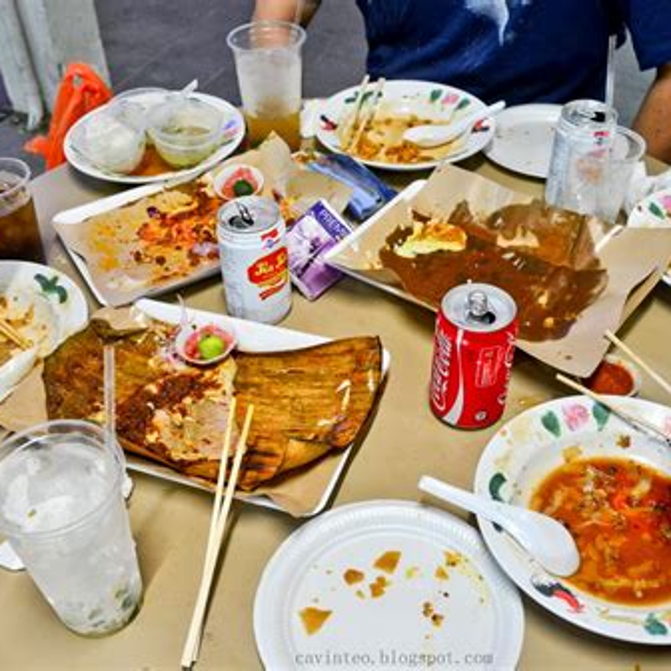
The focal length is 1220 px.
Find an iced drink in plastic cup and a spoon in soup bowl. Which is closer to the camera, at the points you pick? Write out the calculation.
Iced drink in plastic cup: at (66, 522), depth ≈ 72.8 cm
Spoon in soup bowl: at (516, 526), depth ≈ 80.2 cm
Comparison: 72.8 < 80.2
Closer: iced drink in plastic cup
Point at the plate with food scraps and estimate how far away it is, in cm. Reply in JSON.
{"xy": [634, 524], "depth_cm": 83.8}
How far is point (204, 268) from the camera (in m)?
1.018
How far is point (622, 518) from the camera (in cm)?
84.2
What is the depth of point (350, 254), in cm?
102.7
